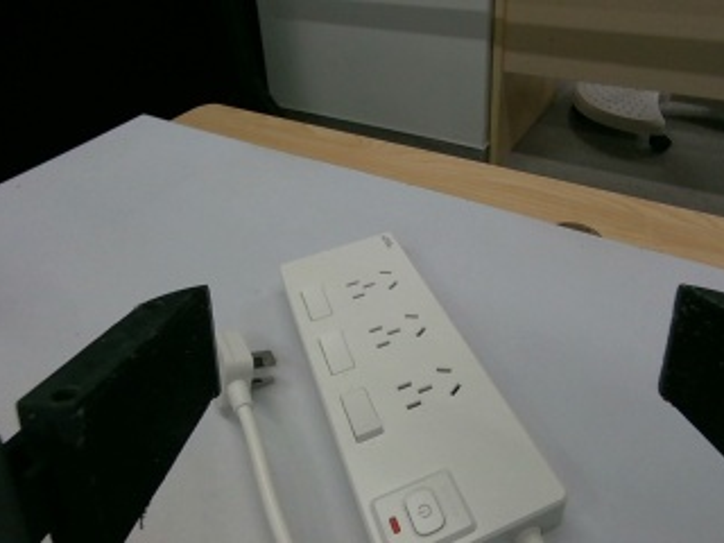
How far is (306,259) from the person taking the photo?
348 mm

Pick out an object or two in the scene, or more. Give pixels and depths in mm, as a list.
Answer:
- strip (412, 383): 258 mm

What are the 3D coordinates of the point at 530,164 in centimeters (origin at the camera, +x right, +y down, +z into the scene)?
(55.9, -35.6, 159.4)

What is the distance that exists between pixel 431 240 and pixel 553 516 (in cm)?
22.3

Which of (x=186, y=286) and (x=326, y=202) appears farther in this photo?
(x=326, y=202)

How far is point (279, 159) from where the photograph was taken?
516 millimetres

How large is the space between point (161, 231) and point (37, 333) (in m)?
0.125

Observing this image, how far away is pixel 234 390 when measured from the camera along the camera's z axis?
26.9 cm

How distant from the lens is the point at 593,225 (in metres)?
0.407

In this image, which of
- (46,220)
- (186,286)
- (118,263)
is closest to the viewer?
(186,286)

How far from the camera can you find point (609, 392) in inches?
10.47

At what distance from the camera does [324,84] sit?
5.599 ft

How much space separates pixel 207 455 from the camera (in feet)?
0.886

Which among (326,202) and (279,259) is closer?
(279,259)

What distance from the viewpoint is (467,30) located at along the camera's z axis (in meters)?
1.351

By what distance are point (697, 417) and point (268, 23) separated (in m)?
1.849

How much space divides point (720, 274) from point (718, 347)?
30.4 cm

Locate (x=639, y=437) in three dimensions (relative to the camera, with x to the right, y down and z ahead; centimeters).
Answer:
(14.3, 8.6, 24.4)
